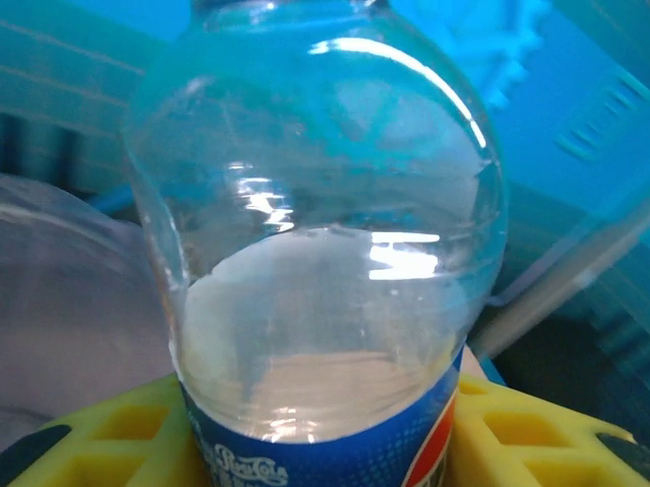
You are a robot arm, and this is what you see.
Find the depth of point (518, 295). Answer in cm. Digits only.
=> 88
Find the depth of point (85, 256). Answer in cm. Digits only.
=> 30
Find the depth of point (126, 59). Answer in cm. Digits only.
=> 33
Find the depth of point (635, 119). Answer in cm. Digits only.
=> 59
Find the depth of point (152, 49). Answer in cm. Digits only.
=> 33
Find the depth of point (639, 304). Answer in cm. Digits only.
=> 73
